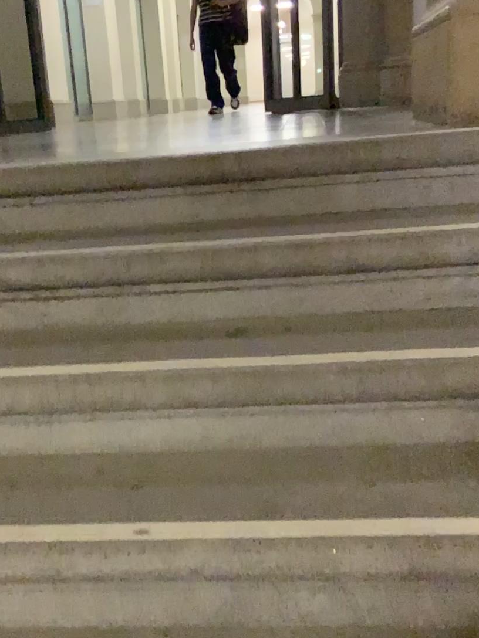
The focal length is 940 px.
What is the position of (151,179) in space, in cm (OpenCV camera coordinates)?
(-20, -32, 216)

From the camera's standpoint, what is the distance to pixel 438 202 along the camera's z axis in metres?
1.94

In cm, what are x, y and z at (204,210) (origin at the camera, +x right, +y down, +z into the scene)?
(-8, -24, 207)

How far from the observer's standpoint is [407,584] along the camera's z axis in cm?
131

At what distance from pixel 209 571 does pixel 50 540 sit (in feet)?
0.76

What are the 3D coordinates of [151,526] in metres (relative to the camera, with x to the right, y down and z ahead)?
(-0.13, 0.30, 1.32)

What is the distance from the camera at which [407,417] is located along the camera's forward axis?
1571 millimetres

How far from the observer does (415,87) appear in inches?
111

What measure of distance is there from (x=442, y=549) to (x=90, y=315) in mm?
868

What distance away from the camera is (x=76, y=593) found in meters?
1.35

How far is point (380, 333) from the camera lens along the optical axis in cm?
177

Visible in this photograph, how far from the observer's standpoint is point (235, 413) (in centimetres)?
158

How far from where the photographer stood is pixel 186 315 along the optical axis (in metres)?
1.83

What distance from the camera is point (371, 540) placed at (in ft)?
4.17

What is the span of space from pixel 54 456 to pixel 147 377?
0.70ft
